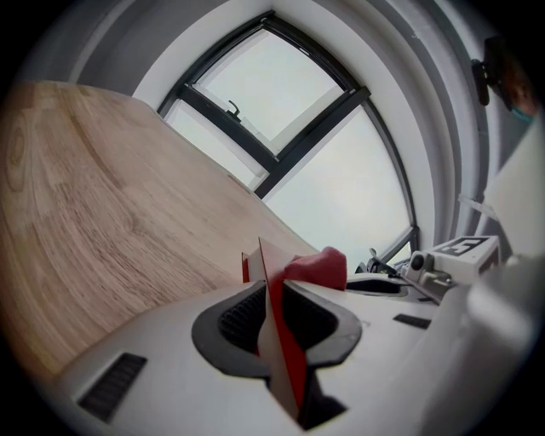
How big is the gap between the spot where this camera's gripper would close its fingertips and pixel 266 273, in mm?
14

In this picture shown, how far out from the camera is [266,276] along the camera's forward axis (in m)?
0.11

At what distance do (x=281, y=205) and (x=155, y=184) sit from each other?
2.797ft

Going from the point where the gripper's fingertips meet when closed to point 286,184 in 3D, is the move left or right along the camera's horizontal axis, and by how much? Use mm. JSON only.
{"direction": "right", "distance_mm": 100}

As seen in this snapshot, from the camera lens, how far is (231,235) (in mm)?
225

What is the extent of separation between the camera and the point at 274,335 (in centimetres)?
8.0

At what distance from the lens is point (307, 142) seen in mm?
707

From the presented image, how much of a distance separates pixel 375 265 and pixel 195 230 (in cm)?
87.9

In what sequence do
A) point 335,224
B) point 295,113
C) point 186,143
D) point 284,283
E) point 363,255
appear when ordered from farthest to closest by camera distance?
point 363,255 > point 335,224 > point 295,113 > point 186,143 > point 284,283

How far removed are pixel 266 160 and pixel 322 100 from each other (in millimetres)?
582

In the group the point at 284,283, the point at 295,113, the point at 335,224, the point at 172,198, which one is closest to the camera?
the point at 284,283

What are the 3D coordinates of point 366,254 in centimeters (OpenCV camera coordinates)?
(106.0, 42.3, 121.2)

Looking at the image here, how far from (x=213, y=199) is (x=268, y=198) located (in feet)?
2.25

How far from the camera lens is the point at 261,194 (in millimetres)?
833

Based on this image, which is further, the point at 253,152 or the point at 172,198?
the point at 253,152

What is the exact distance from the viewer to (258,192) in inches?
32.46

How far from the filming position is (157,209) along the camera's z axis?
0.14 metres

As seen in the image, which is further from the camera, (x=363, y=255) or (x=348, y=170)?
(x=363, y=255)

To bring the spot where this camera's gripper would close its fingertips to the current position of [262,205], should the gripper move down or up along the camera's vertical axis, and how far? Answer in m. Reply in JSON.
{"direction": "up", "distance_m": 0.097}

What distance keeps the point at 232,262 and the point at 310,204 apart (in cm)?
88.2

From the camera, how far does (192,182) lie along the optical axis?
0.816 ft

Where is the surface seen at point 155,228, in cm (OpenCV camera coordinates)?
(-13.6, 1.4, 12.0)

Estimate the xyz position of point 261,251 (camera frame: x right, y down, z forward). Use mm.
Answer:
(-11, 38, 133)

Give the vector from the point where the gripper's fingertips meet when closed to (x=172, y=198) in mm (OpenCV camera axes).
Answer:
(-164, -81, 62)

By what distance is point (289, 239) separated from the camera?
1.514 ft

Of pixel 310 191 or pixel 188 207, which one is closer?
pixel 188 207

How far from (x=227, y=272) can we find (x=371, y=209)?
1.30 meters
